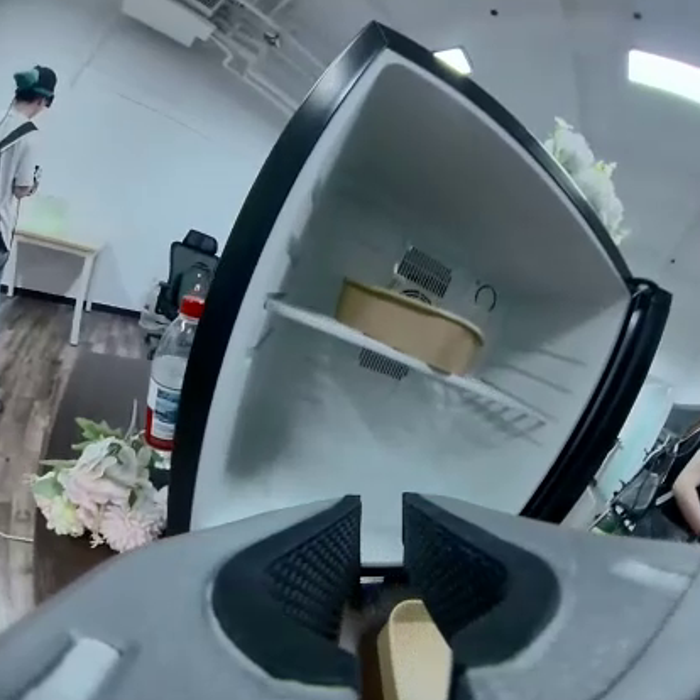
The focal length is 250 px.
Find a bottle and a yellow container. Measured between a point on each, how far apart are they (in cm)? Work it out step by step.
Bottle: pixel (171, 384), depth ≈ 24.2 cm
Yellow container: pixel (411, 327), depth ≈ 22.5 cm
Difference in the image plane ≈ 27.4 cm
Depth difference = 24.2 - 22.5 = 1.7 cm
Total distance = sqrt(difference in the image plane^2 + depth difference^2) = sqrt(27.4^2 + 1.7^2) = 27.5 cm
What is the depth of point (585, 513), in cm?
28.8
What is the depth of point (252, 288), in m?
0.136
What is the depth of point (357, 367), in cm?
39.6
